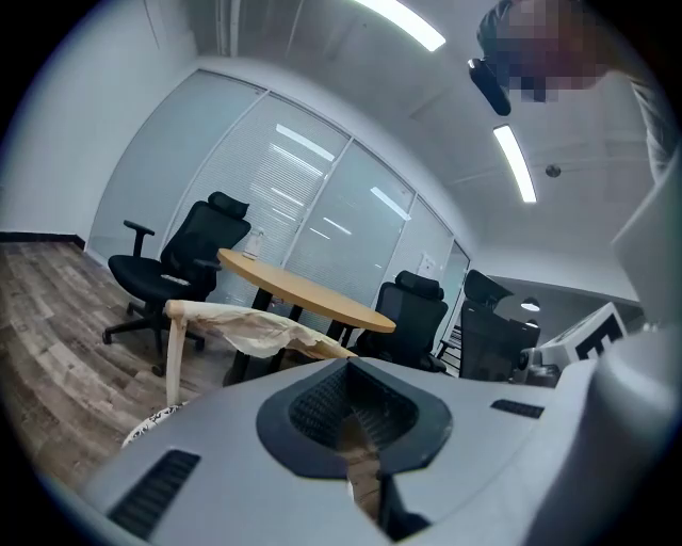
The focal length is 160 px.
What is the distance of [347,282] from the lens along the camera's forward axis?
64.69 inches

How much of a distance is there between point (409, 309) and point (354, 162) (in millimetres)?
1567

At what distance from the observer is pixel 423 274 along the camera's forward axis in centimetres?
210.6

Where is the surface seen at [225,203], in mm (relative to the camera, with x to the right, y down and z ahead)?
(-919, -563, 1033)

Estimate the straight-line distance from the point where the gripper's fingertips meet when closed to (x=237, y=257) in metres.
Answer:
0.681

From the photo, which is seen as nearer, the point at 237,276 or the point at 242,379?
the point at 242,379

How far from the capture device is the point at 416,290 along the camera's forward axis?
1.164m

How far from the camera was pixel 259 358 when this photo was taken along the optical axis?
3.555 feet

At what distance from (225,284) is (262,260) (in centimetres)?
37.9

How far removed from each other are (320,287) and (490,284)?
1095 millimetres

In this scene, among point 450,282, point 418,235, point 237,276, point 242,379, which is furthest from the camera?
point 450,282

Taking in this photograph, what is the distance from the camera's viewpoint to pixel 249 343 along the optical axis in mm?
274

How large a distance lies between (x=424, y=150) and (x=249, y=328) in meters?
2.946

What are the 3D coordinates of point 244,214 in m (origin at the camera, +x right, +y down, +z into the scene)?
(-0.741, -0.454, 1.062)

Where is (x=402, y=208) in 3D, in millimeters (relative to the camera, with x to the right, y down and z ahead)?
(730, -821, 1835)

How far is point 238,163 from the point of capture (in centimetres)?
110.1

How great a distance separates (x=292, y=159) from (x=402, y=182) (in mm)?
1328

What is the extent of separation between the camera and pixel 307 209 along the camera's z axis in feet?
4.611

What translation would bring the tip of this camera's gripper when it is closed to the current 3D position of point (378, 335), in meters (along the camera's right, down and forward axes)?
(0.253, 0.387, 1.005)

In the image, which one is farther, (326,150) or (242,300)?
(326,150)

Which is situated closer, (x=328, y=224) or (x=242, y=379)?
(x=242, y=379)

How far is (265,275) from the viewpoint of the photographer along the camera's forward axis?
485mm

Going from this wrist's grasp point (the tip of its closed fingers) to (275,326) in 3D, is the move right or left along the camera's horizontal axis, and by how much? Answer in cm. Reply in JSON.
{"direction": "left", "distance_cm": 14.4}

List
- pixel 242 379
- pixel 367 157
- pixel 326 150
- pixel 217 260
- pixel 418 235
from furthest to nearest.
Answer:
pixel 418 235 > pixel 367 157 > pixel 326 150 > pixel 217 260 > pixel 242 379

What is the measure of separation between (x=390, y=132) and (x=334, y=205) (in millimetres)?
1411

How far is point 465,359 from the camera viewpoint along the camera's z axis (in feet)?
1.636

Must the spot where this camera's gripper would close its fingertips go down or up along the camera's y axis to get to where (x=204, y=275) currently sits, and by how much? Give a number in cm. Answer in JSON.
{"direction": "up", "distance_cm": 5.0}
